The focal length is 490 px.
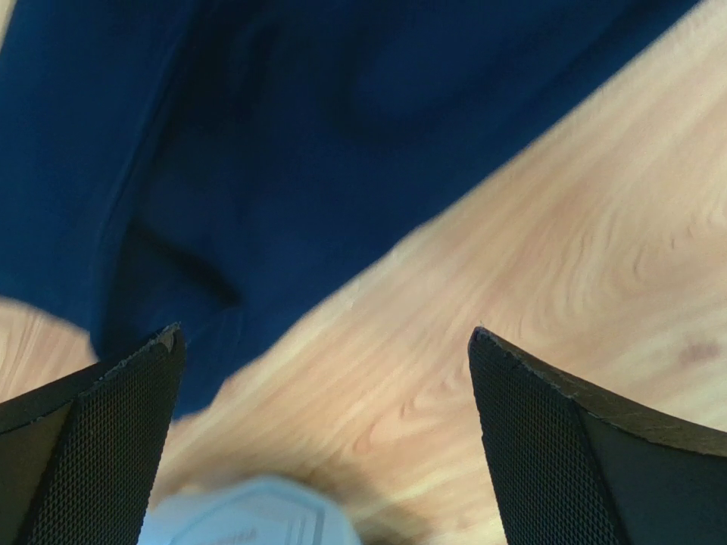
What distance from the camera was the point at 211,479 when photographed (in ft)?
1.033

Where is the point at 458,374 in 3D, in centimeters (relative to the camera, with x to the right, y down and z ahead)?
(4.5, 4.9, 24.0)

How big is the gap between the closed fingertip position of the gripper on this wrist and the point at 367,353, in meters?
0.095

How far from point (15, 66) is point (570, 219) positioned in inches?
8.76

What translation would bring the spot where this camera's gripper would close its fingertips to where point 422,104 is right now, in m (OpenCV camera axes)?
(0.032, -0.079, 0.026)

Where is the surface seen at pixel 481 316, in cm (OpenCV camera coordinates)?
(5.1, 1.9, 22.0)

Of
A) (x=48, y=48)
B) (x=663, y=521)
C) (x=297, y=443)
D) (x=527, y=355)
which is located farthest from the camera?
(x=297, y=443)

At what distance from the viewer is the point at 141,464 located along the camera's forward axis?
0.112 meters

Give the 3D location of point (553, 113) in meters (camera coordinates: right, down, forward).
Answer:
(0.064, -0.054, 0.172)

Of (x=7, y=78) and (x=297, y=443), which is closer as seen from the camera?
(x=7, y=78)

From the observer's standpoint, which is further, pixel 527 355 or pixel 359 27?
pixel 359 27

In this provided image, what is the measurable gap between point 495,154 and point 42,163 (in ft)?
0.615

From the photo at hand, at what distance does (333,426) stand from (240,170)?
0.152m

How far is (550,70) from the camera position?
6.48 inches

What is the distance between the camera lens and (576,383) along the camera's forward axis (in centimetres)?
10.4

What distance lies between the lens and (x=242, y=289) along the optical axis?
22.4cm

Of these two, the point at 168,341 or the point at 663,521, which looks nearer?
the point at 663,521

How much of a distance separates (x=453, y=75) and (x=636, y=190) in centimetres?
7.8

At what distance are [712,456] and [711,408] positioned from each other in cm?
21.1

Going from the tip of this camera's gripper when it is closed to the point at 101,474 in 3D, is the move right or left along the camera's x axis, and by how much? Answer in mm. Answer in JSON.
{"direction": "left", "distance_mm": 39}

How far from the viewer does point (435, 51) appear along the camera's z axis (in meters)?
0.165

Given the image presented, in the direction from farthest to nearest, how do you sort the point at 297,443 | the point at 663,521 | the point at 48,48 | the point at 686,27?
the point at 297,443 → the point at 48,48 → the point at 686,27 → the point at 663,521

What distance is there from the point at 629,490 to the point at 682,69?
14.4 centimetres

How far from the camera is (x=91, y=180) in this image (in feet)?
0.667

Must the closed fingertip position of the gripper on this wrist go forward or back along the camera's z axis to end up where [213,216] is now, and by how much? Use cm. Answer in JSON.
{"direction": "forward", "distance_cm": 5.9}

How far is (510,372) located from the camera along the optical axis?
118mm

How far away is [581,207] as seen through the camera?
0.189m
